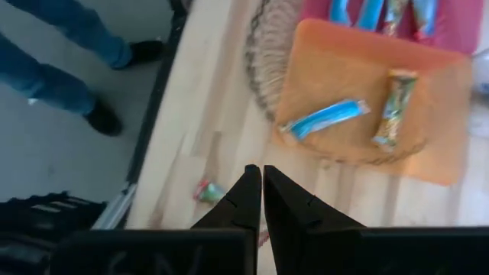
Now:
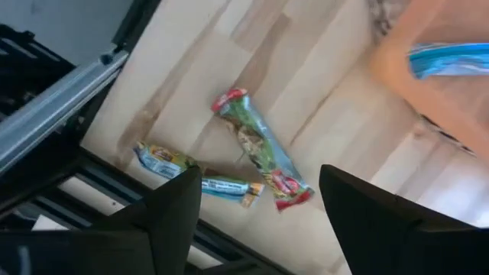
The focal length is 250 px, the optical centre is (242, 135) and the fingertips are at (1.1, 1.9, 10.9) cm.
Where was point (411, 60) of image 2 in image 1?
[292, 130]
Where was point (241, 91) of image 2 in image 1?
[207, 181]
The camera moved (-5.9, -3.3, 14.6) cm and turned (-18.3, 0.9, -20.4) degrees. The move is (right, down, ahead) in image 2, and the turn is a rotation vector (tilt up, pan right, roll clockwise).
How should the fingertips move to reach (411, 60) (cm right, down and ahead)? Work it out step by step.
In image 1: (292, 130)
Lens distortion: small
With the camera's turn undone = (292, 130) rotated by (18.3, -0.9, 20.4) degrees = (303, 67)
Shift in x = 303 − 411 = -108 px
Pixels from centre = 303 − 242 = 61 px
Depth = (focal length × move right − pixels from centre × move ahead) / shift = (250 × (-5.9) − 61 × 14.6) / (-108) = (-1475 − 890.6) / (-108) = -2365.6 / (-108) = 21.9 cm
Right of the camera ≈ 15.0 cm
Down from the camera ≈ -6.7 cm
Offset = (right, down, depth) − fingertips = (15.0, -6.7, 21.9) − (1.1, 1.9, 10.9) = (13.9, -8.6, 11.0) cm
If I closed now, would that point be between the fingertips? no
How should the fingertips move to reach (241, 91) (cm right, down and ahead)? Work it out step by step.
In image 1: (207, 181)
Lens distortion: small
With the camera's turn undone = (207, 181) rotated by (18.3, -0.9, 20.4) degrees = (203, 86)
Shift in x = 203 − 241 = -38 px
Pixels from centre = 203 − 242 = -39 px
Depth = (focal length × move right − pixels from centre × move ahead) / shift = (250 × (-5.9) − (-39) × 14.6) / (-38) = (-1475 − (-569.4)) / (-38) = -905.6 / (-38) = 23.8 cm
Right of the camera = (x − centre x) × depth / focal length = (241 − 242) × 23.8 / 250 = -0.1 cm
Down from the camera = (y − centre y) × depth / focal length = (91 − 135) × 23.8 / 250 = -4.2 cm
Offset = (right, down, depth) − fingertips = (-0.1, -4.2, 23.8) − (1.1, 1.9, 10.9) = (-1.2, -6.1, 12.9) cm
If I closed now, would that point be between the fingertips? no
